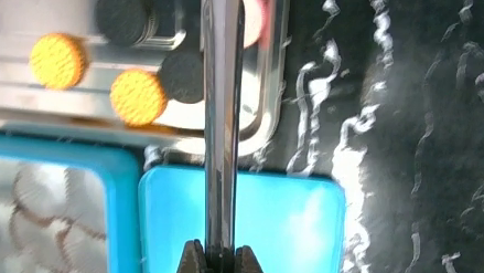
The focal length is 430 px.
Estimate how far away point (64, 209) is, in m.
0.41
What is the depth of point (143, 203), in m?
0.41
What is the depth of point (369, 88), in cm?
33.2
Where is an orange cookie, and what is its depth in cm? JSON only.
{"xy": [139, 98], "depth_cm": 36.9}
